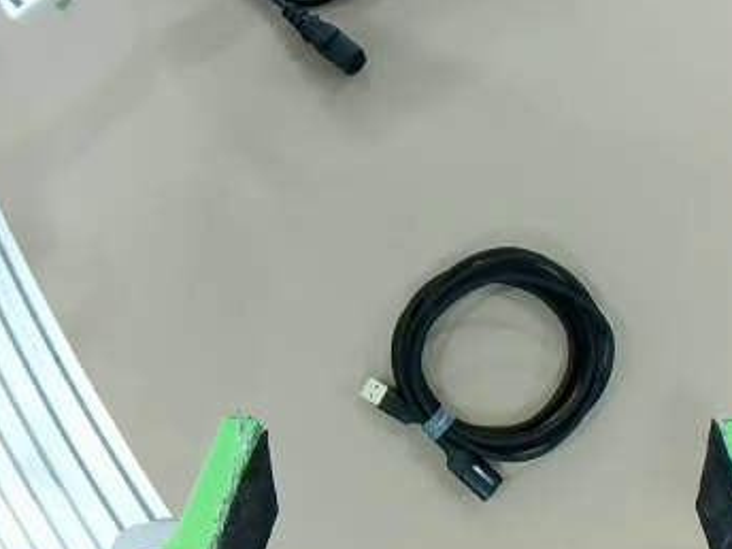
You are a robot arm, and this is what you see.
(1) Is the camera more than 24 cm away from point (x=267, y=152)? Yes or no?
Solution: yes
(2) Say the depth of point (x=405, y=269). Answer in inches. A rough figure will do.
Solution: The camera is 18 in from point (x=405, y=269).
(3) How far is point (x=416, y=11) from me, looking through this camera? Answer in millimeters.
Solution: Approximately 483 mm.
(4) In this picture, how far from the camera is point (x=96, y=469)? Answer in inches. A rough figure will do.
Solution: Around 24 in.
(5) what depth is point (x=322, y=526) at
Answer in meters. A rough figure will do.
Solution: About 0.44 m from the camera.
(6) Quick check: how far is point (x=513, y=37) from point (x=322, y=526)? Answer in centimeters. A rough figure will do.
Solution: Close to 33 cm.
